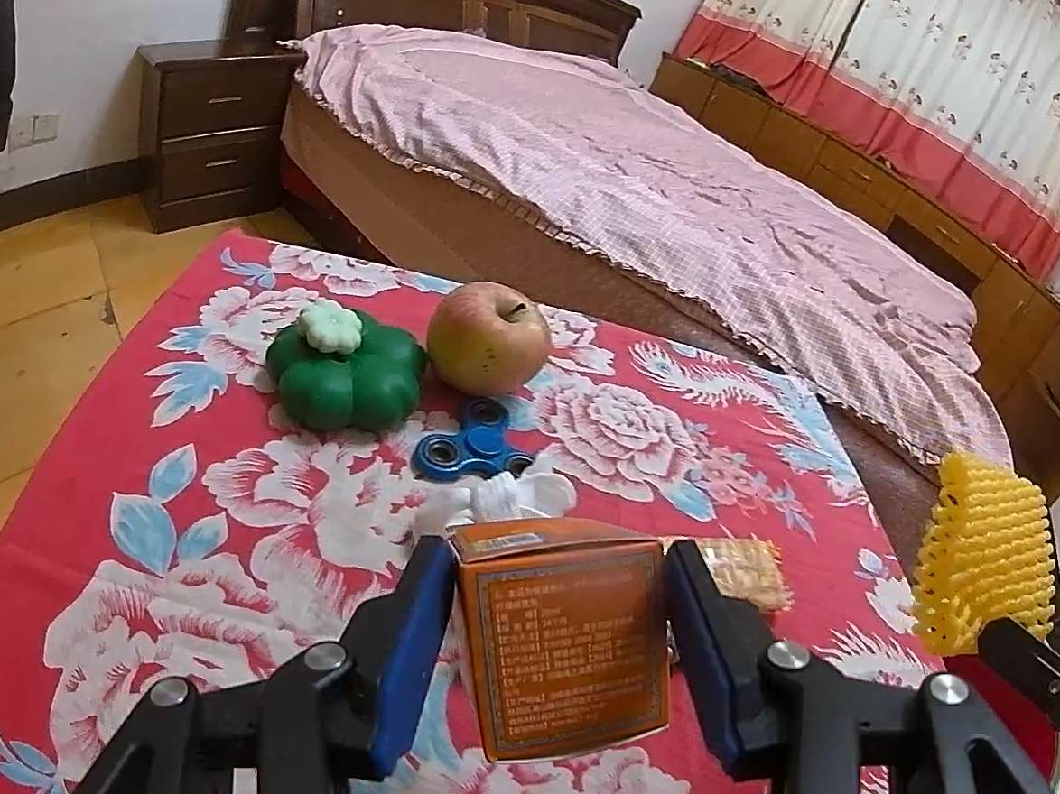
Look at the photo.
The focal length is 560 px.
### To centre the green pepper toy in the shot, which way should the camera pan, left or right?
Left

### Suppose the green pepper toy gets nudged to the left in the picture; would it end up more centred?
No

